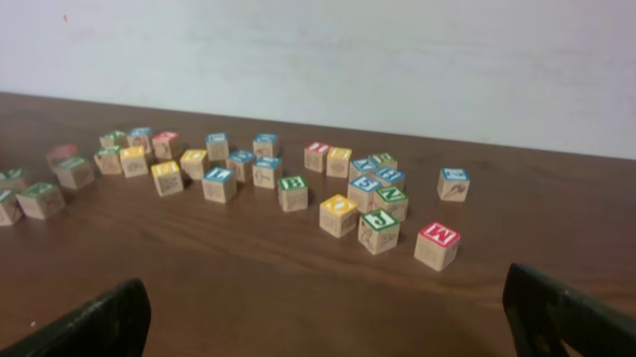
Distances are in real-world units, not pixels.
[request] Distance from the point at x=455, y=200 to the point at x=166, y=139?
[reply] 41 centimeters
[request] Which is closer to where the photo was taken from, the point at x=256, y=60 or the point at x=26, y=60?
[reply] the point at x=256, y=60
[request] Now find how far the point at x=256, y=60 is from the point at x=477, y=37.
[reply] 36 centimeters
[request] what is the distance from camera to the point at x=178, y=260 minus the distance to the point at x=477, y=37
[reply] -17 centimeters
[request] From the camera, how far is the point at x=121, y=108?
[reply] 72 centimeters
